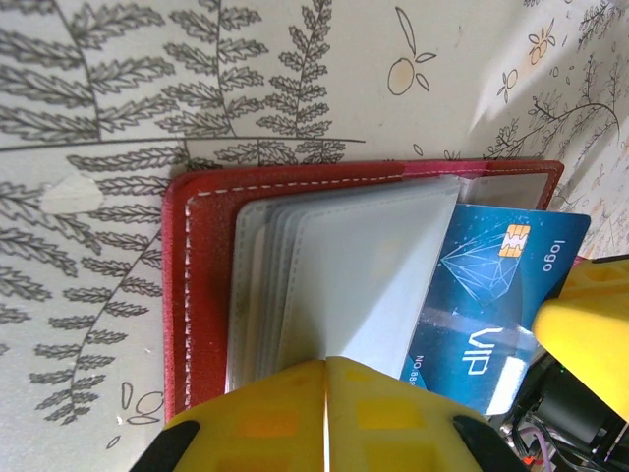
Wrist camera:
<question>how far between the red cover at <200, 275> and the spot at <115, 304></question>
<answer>0.015m</answer>
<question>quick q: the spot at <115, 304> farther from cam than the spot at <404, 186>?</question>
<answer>no</answer>
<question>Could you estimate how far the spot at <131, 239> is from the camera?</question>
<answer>0.061m</answer>
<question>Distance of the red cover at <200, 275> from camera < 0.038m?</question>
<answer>no</answer>
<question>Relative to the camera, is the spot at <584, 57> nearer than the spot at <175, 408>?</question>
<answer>no</answer>
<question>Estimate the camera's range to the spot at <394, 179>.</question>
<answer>0.095m</answer>
